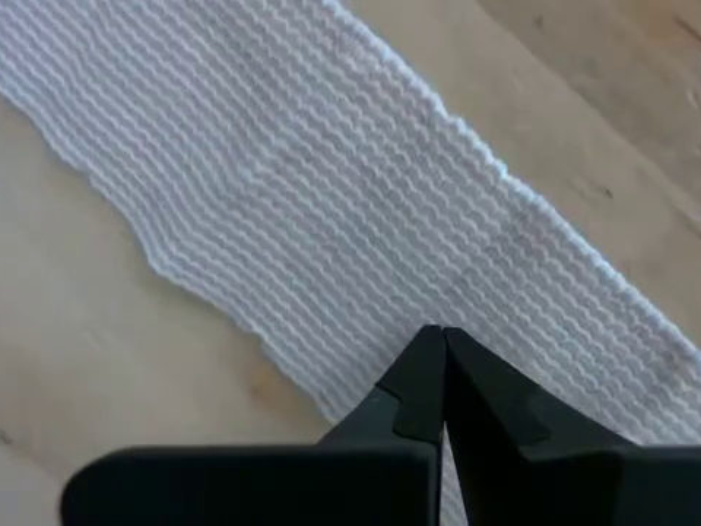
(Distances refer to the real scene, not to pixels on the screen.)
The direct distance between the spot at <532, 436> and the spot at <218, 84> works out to 103 millimeters.
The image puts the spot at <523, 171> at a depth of 101 millimeters.
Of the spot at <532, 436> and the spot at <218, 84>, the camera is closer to the spot at <532, 436>.
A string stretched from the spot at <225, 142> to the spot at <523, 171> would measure 70 millimeters.
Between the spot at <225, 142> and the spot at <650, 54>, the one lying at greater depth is the spot at <225, 142>.
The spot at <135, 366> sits 138 millimeters from the camera.
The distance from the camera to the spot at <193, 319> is 130 millimeters.
